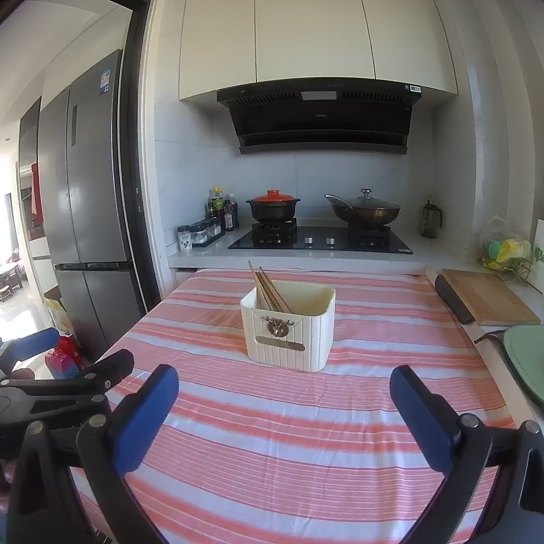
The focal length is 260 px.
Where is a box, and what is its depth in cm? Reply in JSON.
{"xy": [295, 340], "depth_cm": 44.5}
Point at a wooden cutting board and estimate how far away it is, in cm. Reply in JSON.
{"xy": [483, 293], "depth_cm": 54.6}
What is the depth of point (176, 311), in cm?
69.1
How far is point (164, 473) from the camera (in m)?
0.266
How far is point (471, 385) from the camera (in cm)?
37.2
